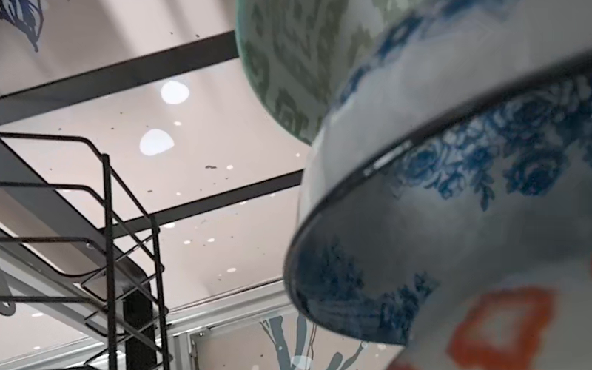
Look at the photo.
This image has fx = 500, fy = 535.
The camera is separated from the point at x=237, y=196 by 28 cm.
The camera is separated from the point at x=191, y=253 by 63 cm.
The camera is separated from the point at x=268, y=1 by 14 cm.
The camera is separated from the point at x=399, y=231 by 14 cm.
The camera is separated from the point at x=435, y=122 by 6 cm.
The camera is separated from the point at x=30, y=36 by 36 cm.
